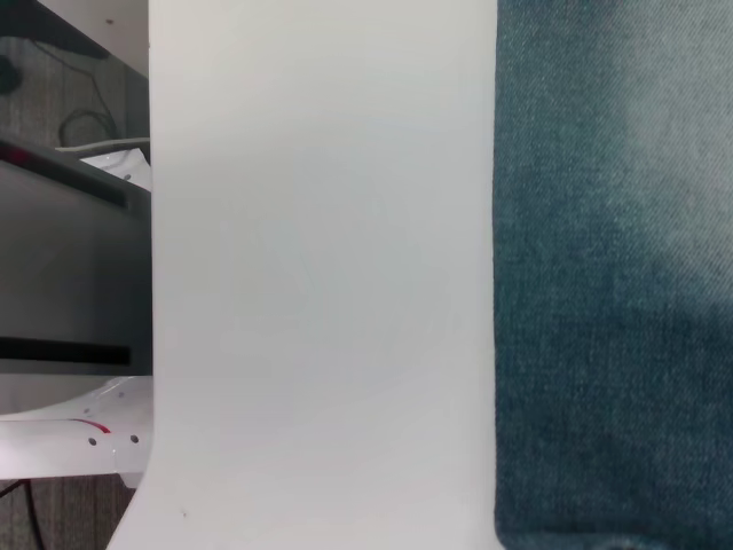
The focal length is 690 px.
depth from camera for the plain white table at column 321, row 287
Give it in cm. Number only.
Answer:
23.5
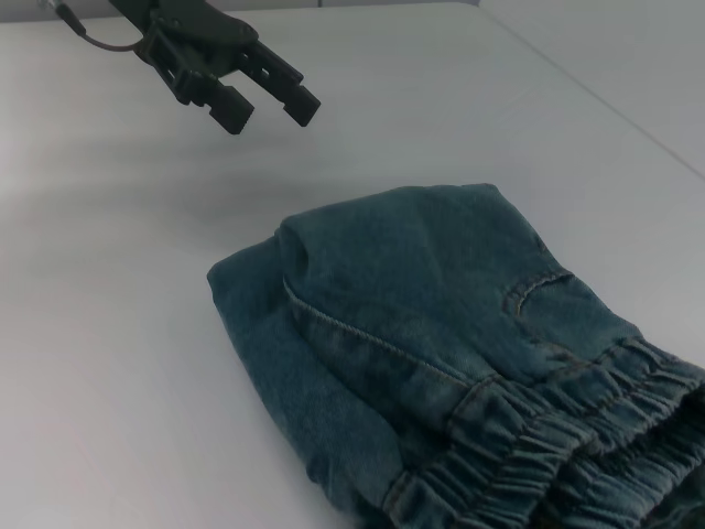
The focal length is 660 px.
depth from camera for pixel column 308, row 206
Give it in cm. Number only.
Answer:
48.4
